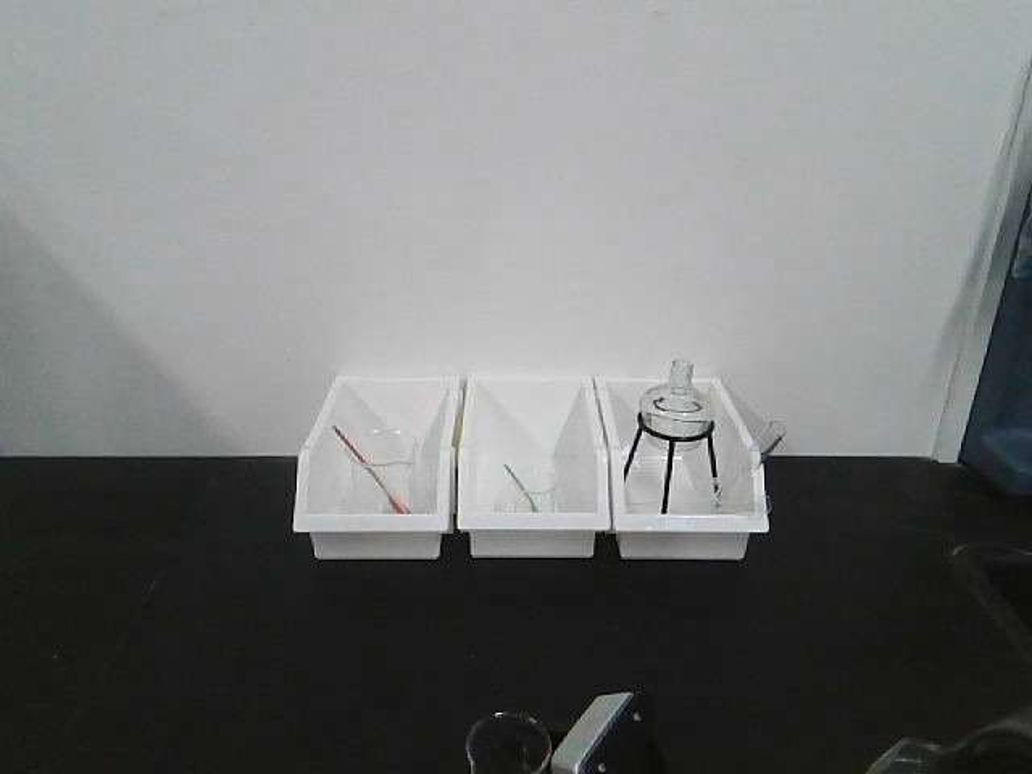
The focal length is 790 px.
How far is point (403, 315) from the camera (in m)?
0.947
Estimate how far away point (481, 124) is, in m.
0.859
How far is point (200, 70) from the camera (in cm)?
83.7
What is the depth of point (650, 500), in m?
0.933
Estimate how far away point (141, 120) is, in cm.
85.8
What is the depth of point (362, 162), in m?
0.876
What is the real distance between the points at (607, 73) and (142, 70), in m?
0.489
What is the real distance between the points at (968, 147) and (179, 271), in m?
0.903
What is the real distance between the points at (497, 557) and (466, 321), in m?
0.289
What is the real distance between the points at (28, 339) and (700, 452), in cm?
83.0
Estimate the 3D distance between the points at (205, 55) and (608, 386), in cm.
57.7
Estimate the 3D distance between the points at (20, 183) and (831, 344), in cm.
95.6
